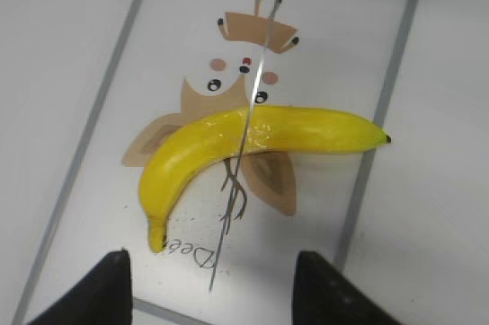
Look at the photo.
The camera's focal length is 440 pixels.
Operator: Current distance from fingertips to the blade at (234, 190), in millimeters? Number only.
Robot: 216
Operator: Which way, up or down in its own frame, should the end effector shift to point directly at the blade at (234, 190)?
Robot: down
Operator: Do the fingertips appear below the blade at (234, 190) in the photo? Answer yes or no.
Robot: Yes
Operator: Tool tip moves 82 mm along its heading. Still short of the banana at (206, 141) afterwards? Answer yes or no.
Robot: Yes
